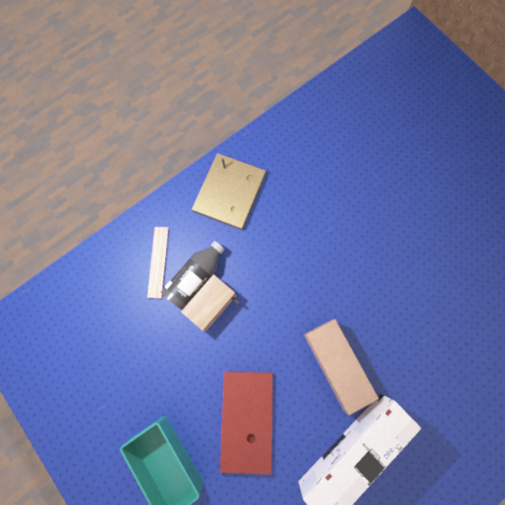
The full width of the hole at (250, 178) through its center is 0.7 in.
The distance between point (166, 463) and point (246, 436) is 6.9 in.
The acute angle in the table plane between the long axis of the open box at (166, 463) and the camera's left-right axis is 56 degrees.
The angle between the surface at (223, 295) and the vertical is 89 degrees.
